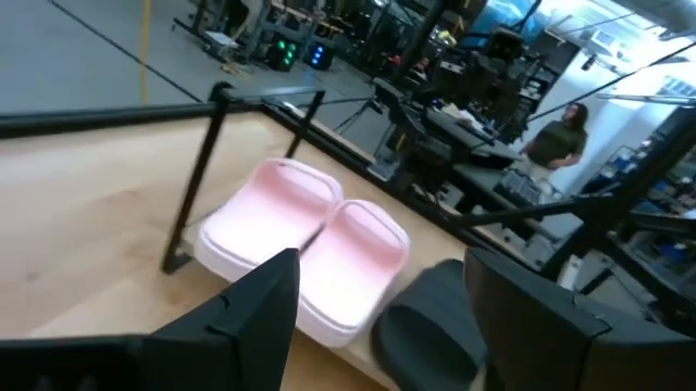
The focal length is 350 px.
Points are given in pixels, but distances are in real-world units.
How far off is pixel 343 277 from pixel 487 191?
0.826m

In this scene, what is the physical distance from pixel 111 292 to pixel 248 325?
28.0 centimetres

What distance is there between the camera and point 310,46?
4.076m

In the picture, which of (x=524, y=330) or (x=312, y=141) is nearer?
(x=524, y=330)

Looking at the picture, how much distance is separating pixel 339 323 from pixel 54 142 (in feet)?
1.225

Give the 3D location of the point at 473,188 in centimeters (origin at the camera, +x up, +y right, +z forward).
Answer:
(3.2, 37.0, 106.0)

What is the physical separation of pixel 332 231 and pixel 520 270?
299mm

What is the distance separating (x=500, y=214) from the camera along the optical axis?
2.426 ft

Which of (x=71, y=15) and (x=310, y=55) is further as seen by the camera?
(x=310, y=55)

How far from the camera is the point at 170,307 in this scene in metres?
0.296

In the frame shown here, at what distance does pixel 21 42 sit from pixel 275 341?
3159 mm

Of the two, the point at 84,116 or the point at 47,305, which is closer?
the point at 47,305

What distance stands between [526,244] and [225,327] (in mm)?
1045

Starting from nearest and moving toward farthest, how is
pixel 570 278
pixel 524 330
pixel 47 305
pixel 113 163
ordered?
pixel 524 330 → pixel 47 305 → pixel 113 163 → pixel 570 278

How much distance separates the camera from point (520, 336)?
0.253ft

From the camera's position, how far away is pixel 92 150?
405mm

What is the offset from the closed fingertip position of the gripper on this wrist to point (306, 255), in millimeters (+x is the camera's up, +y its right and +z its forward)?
(-32, -50, 209)

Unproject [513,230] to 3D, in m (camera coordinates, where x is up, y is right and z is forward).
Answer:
(-0.092, 0.472, 1.015)

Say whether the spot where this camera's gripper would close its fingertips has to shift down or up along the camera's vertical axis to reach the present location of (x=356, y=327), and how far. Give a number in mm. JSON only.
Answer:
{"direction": "down", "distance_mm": 83}

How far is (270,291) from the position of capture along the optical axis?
0.249 feet

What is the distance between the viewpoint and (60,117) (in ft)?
1.306

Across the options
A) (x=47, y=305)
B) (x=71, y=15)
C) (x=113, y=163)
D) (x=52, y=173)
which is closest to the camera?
(x=47, y=305)

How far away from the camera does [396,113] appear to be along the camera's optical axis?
0.873 metres

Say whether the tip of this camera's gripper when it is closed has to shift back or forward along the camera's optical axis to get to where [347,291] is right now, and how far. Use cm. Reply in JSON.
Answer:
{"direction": "forward", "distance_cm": 19.8}

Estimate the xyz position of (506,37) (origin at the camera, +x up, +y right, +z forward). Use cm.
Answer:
(26.5, 25.4, 57.1)

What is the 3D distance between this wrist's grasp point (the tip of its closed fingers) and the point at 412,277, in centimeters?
34.4

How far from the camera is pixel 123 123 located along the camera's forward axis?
0.475 m
